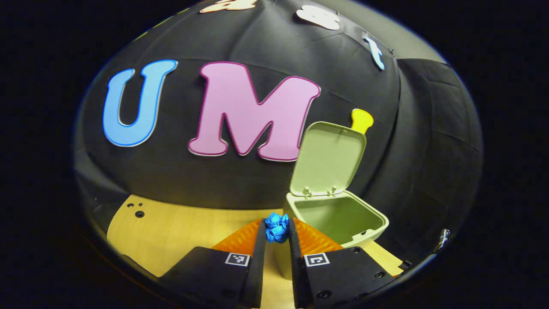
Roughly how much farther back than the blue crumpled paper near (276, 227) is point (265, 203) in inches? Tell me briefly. By about 16.1 inches.
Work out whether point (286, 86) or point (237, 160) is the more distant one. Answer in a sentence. Point (237, 160) is further.
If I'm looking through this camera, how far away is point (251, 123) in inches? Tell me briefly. Maybe 14.5 inches.
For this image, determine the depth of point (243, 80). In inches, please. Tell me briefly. Somewhere near 12.1 inches.
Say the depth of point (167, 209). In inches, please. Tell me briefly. 17.4 inches.
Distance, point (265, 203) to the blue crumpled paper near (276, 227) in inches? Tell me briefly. approx 16.9 inches
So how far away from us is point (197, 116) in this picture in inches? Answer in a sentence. It's about 12.7 inches away.
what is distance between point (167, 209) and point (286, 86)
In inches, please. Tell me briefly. Best guess: 28.3 inches.
